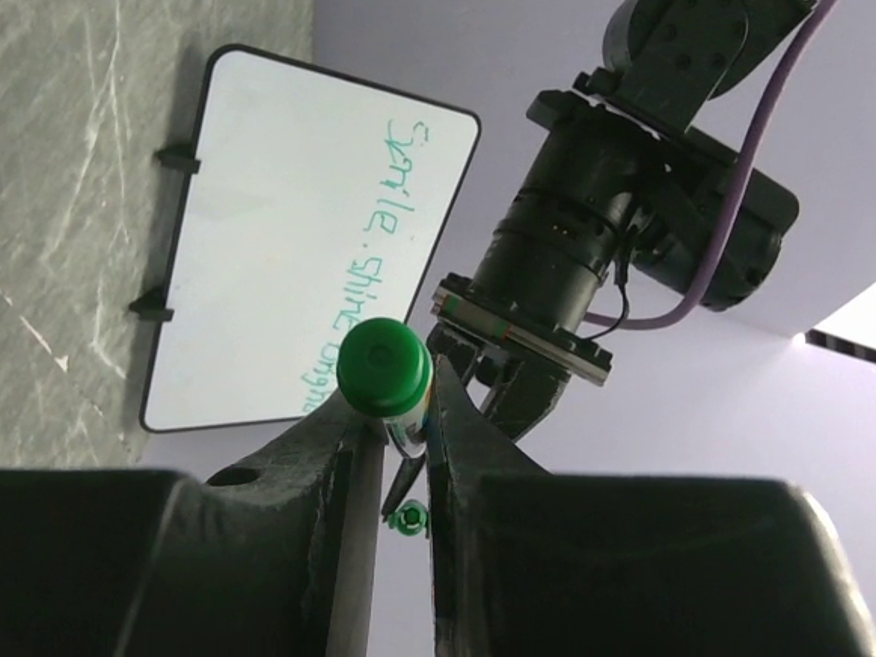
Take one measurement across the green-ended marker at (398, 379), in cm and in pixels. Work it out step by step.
True size ≈ 1.5 cm
Edges: (365, 413), (427, 351)
Size in pixels = √((427 − 365)² + (413 − 351)²) = 88 px
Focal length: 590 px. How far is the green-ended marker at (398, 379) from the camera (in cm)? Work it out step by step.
Depth = focal length × true size ÷ size in pixels = 590 × 1.5 ÷ 88 = 10.1 cm
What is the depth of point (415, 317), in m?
0.923
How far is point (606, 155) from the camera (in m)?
0.275
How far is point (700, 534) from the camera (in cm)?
3.2
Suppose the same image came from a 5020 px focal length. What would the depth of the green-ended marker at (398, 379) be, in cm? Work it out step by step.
Depth = focal length × true size ÷ size in pixels = 5020 × 1.5 ÷ 88 = 85.6 cm
